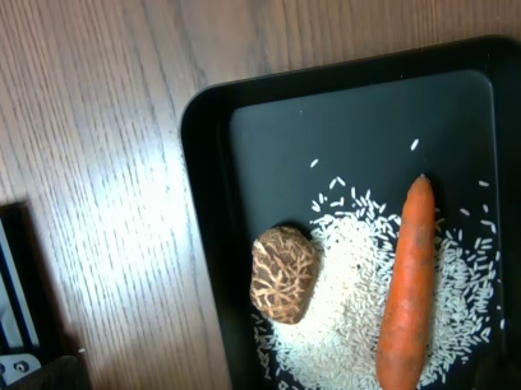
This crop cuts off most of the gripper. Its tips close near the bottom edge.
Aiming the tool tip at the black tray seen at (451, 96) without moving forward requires 9.7 centimetres to the right and 3.7 centimetres up.
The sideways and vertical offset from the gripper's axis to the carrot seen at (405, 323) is 7.4 centimetres to the right and 8.7 centimetres down.
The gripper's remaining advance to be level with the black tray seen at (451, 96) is 17.7 centimetres.
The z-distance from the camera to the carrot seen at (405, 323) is 24.8 centimetres.
